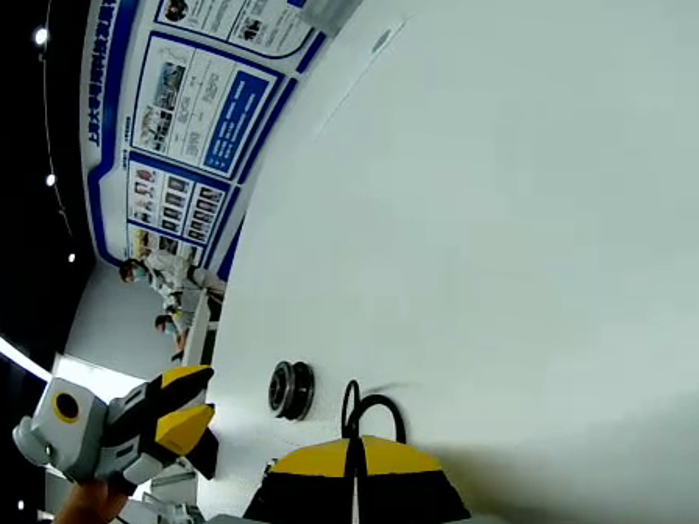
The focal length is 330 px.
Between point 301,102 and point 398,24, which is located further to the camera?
point 301,102

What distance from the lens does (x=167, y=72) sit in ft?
5.973

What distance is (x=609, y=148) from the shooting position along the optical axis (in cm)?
7.9

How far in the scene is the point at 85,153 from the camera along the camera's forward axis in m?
2.233

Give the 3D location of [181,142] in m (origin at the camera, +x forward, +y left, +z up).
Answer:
(2.357, 1.379, 1.003)

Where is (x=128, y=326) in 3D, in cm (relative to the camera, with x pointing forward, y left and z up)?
(351.0, 284.8, -78.2)

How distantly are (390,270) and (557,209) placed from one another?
0.097 meters

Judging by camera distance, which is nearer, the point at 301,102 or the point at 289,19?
the point at 301,102

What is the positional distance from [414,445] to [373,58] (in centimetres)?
41.8

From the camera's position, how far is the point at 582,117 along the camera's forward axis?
0.091 meters

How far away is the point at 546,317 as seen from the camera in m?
0.087

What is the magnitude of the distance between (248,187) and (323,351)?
2.882 metres

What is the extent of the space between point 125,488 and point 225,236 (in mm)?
3401

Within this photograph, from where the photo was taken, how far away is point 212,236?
335.4 cm

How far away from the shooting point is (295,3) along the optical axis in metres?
1.550

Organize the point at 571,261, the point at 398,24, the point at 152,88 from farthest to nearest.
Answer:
the point at 152,88, the point at 398,24, the point at 571,261

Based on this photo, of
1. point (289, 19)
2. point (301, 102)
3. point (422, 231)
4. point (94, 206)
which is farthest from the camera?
point (94, 206)

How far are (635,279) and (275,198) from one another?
1.902 ft

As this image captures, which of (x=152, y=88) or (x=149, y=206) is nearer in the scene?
(x=152, y=88)

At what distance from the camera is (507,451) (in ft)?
0.264

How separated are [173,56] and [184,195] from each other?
141.5 centimetres

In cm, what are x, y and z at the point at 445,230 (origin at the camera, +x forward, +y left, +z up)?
(14.7, -4.4, 1.5)

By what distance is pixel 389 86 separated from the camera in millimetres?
278
